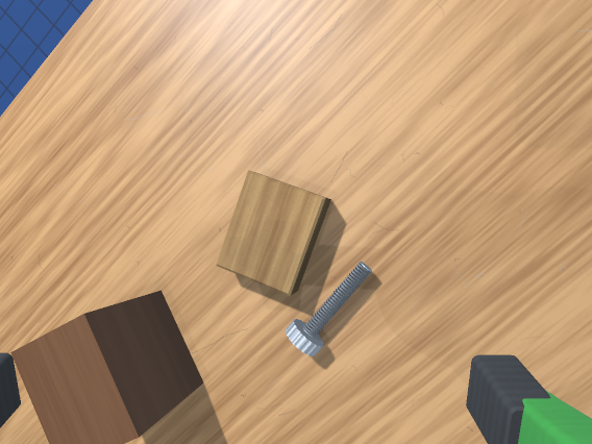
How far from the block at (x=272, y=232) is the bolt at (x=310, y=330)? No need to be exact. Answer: 51mm.
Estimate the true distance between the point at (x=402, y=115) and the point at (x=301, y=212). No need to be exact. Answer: 69mm.
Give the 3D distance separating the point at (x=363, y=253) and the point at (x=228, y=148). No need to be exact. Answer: 90mm.
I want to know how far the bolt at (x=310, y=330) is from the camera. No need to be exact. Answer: 230mm.
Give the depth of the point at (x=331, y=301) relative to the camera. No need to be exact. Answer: 227mm.
